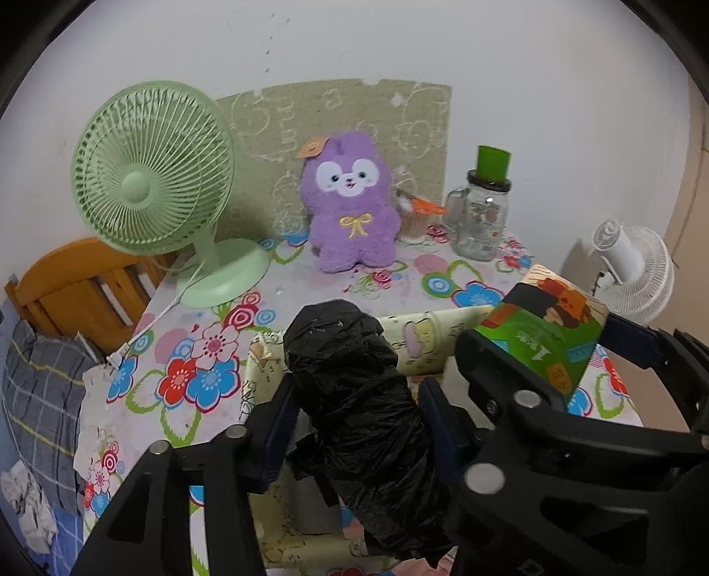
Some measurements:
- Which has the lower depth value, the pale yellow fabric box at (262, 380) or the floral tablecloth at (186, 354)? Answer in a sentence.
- From the camera's viewpoint, the closer of the pale yellow fabric box at (262, 380) and the floral tablecloth at (186, 354) is the pale yellow fabric box.
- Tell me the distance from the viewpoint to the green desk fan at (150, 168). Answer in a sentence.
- In this image, the depth of the green desk fan at (150, 168) is roughly 7.2 inches.
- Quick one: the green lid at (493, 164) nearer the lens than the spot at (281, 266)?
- yep
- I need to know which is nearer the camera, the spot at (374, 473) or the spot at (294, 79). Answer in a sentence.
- Between the spot at (374, 473) and the spot at (294, 79), the one that comes first in depth is the spot at (374, 473).
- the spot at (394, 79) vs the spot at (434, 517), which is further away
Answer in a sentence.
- In this photo, of the spot at (394, 79) and the spot at (434, 517), the more distant one is the spot at (394, 79).
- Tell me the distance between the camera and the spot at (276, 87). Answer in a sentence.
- The distance from the camera to the spot at (276, 87) is 12.2 inches.
